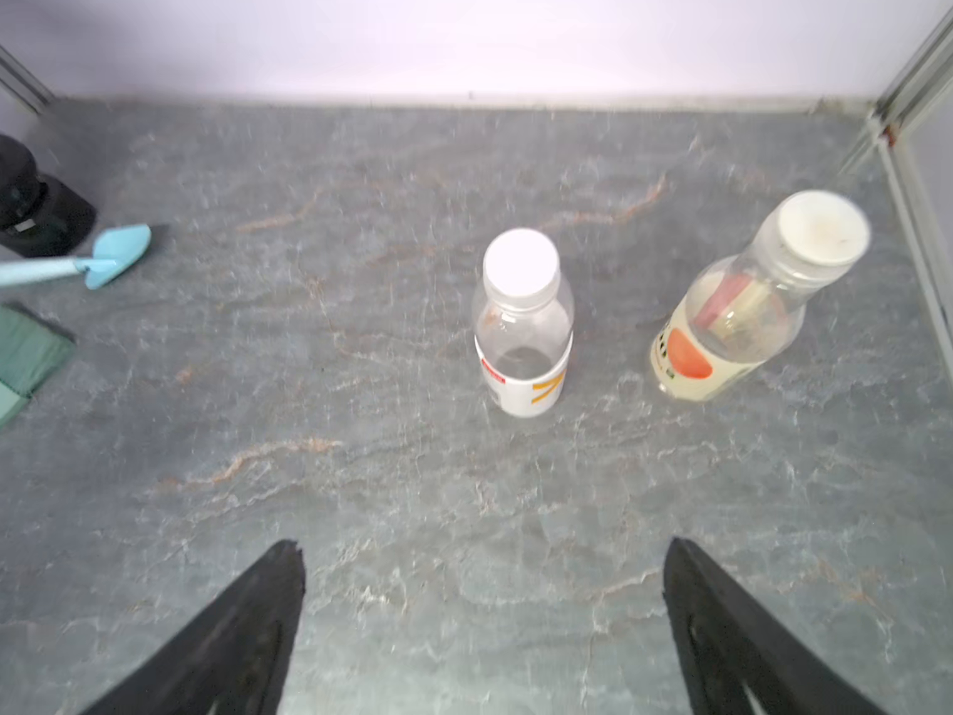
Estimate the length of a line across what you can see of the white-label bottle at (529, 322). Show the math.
Real size ≈ 6.0 cm
Edge pixels: (473, 321), (573, 324)
Size in pixels = √((573 − 473)² + (324 − 321)²) = 100 px
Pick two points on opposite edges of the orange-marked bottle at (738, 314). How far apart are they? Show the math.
Real size ≈ 17.4 cm
Edge pixels: (659, 384), (859, 208)
Size in pixels = √((859 − 659)² + (384 − 208)²) = 266 px
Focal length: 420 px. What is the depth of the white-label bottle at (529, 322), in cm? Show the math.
Depth = focal length × real size ÷ size in pixels = 420 × 6.0 ÷ 100 = 25.2 cm
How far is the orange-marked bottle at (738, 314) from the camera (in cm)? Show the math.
Depth = focal length × real size ÷ size in pixels = 420 × 17.4 ÷ 266 = 27.5 cm
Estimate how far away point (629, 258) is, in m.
0.43
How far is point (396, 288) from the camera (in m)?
0.44
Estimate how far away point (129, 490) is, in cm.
38.1
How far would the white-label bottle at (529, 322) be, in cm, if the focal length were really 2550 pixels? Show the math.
Depth = focal length × real size ÷ size in pixels = 2550 × 6.0 ÷ 100 = 153.0 cm
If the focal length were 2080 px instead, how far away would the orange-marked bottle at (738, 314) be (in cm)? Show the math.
Depth = focal length × real size ÷ size in pixels = 2080 × 17.4 ÷ 266 = 136.1 cm
